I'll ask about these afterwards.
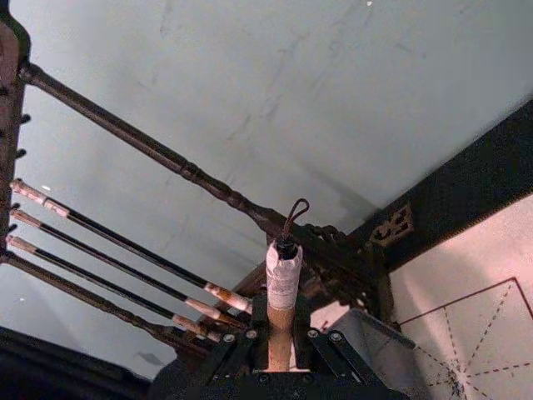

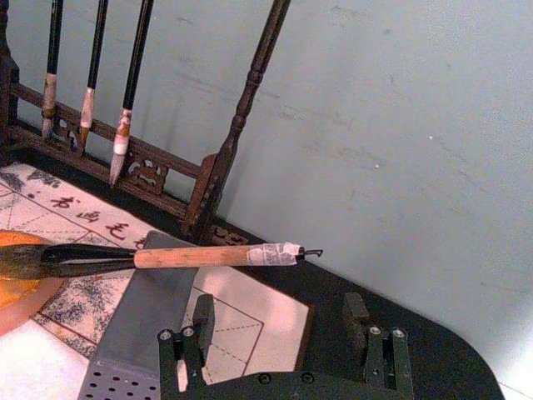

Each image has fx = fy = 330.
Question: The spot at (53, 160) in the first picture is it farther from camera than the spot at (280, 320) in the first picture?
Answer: yep

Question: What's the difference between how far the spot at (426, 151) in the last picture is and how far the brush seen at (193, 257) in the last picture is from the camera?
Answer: around 146 millimetres

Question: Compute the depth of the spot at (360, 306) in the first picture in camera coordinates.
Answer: around 260 millimetres

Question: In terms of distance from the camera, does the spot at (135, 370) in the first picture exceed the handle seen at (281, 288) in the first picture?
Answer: yep

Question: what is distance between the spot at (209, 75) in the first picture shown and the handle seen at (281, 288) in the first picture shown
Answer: around 236 millimetres

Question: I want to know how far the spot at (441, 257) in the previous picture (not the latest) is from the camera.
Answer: around 260 millimetres

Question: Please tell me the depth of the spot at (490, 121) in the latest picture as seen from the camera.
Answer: around 337 millimetres

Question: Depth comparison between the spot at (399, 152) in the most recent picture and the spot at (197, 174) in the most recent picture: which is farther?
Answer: the spot at (399, 152) in the most recent picture

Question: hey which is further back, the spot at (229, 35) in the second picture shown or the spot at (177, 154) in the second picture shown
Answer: the spot at (177, 154) in the second picture shown

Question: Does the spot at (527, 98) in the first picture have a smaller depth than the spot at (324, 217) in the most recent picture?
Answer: yep

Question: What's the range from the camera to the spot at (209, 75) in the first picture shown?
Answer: around 309 millimetres

